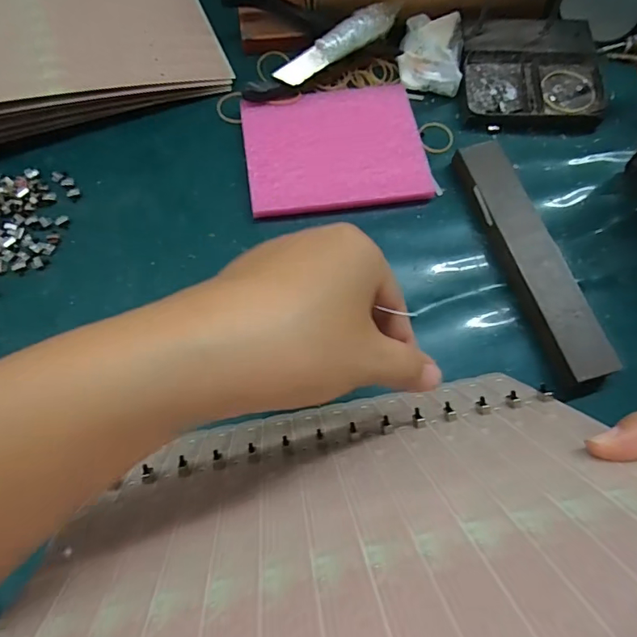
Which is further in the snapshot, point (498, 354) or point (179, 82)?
point (179, 82)

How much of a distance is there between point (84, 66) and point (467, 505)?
0.40 metres

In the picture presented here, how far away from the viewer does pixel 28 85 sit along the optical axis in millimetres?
348

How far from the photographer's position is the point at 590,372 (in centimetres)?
29.0

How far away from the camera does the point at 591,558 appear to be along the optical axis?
0.449 ft

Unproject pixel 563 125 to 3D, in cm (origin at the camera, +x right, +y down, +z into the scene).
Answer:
(20.3, -16.0, 39.1)

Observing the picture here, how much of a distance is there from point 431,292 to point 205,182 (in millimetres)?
190

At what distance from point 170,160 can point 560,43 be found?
341 mm

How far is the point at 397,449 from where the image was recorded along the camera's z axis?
22.1 cm

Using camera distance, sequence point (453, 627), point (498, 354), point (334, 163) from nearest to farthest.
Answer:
point (453, 627) → point (498, 354) → point (334, 163)

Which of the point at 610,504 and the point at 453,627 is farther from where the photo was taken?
the point at 610,504

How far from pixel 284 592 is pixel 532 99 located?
1.325ft

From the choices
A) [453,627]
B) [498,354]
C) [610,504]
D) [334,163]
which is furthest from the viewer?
[334,163]

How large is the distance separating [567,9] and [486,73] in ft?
0.36

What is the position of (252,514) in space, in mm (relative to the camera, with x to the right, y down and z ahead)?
(-26, 78, 186)

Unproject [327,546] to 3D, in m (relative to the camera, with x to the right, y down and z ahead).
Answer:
(0.003, 0.078, 0.161)

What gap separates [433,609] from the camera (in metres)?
0.13

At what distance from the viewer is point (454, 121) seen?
39.2 cm

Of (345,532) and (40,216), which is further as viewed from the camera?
(40,216)

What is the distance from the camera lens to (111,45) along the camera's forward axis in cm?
38.2

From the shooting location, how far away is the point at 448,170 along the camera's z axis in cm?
37.1

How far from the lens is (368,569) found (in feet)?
0.48

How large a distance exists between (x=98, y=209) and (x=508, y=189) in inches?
11.95
